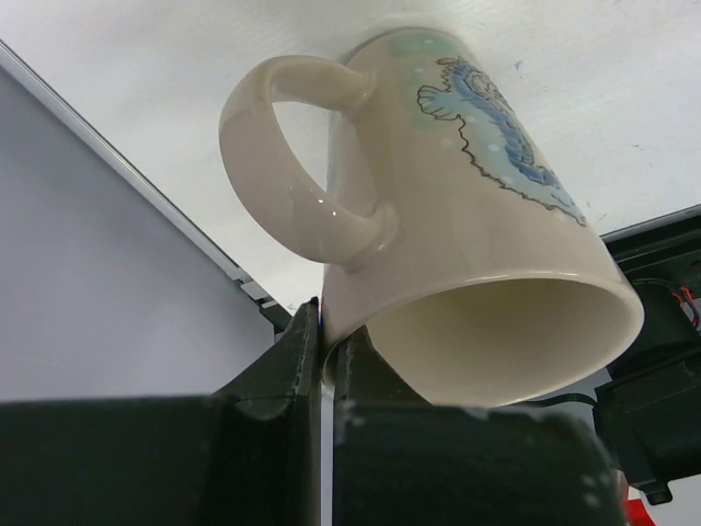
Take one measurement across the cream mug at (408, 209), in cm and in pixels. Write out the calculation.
True size ≈ 13.0 cm
Opposite edges: (310, 57), (529, 396)
Size in pixels = sqrt((529 - 310)^2 + (396 - 57)^2) = 404 px
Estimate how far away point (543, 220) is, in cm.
10.4
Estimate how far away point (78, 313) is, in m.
0.23
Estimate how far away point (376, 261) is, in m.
0.11
